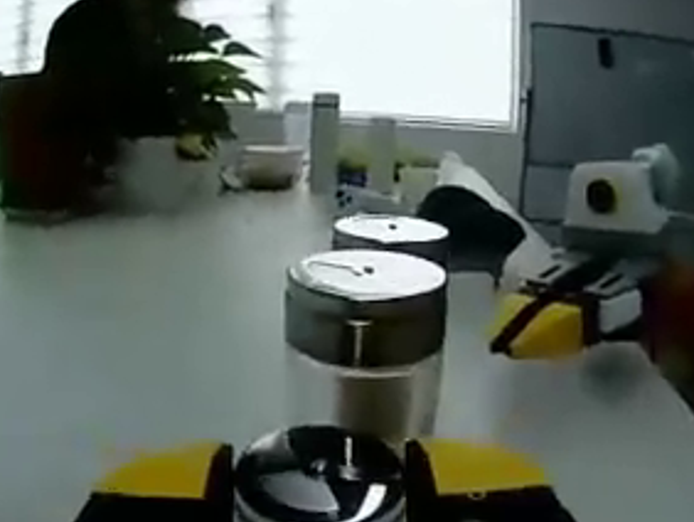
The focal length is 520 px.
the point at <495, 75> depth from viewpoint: 221cm
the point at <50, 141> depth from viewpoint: 81cm
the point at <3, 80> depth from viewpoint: 78cm
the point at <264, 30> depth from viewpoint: 238cm
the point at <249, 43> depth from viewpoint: 241cm
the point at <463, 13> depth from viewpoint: 216cm
